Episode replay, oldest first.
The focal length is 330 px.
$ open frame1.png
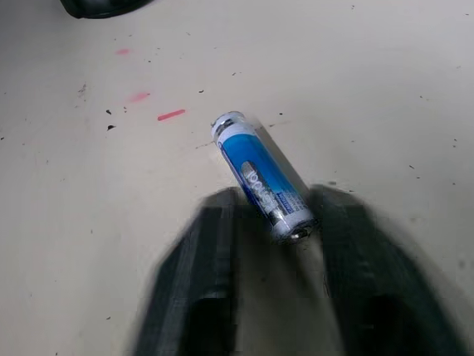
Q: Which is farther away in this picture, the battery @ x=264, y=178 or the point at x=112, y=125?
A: point at x=112, y=125
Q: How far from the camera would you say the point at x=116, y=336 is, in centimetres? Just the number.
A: 8.3
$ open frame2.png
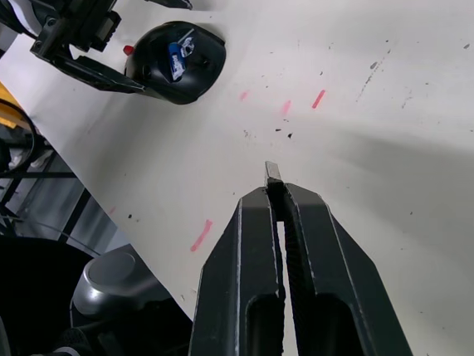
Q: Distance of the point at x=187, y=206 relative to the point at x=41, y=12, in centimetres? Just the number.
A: 18.2
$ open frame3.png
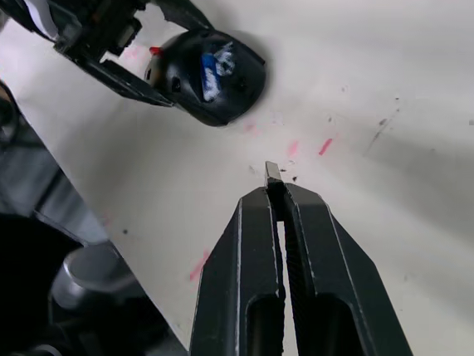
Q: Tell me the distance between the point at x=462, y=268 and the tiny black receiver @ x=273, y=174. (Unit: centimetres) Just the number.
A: 9.2
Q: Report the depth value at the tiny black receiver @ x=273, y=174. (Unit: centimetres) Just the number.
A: 10.2
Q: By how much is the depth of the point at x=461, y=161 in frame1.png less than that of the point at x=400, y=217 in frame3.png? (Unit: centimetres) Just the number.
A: 4.5
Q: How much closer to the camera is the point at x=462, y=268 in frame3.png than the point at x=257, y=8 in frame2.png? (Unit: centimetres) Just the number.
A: 10.1
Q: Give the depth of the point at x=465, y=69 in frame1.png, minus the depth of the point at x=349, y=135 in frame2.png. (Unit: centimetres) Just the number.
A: -3.3
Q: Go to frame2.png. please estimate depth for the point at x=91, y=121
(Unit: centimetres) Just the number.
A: 31.9
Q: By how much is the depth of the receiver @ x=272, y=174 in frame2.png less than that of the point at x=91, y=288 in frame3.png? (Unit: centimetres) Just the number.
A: 28.6
